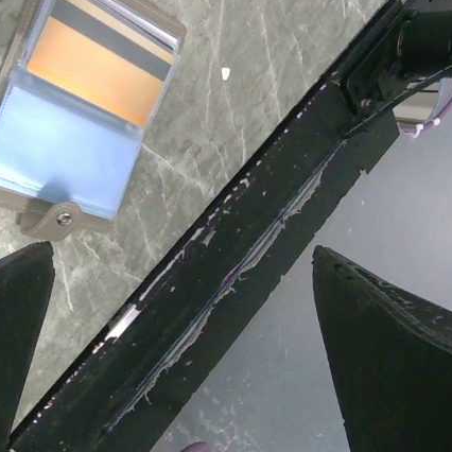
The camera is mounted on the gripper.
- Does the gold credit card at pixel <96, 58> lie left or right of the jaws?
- left
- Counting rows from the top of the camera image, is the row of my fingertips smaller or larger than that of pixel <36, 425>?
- smaller
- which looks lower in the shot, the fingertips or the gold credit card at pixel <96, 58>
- the fingertips
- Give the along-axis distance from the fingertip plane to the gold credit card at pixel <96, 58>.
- 170 mm
